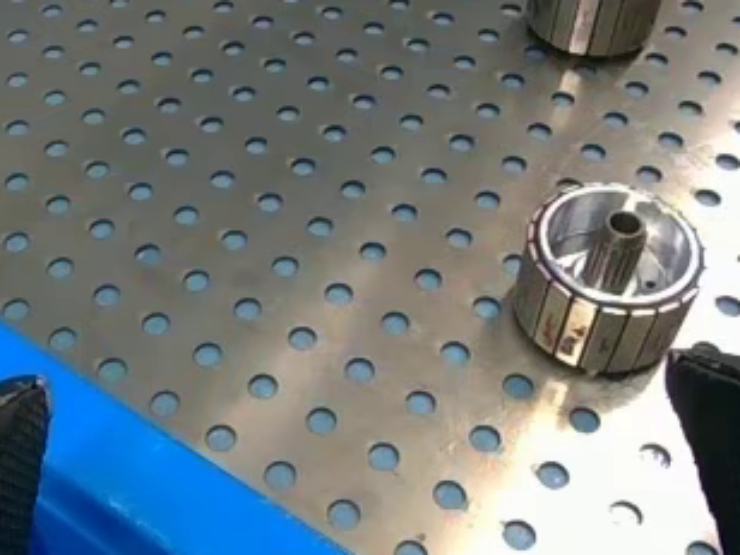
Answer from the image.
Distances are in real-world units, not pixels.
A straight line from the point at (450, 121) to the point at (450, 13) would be 5.1 centimetres long.
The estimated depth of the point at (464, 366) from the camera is 22.9 centimetres.
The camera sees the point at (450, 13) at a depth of 31.2 centimetres.
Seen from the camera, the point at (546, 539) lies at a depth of 20.5 centimetres.
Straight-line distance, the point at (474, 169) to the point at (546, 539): 10.8 centimetres.
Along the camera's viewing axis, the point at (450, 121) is 28.1 centimetres out.
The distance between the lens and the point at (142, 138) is 27.5 centimetres.
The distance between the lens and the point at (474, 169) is 27.0 centimetres.
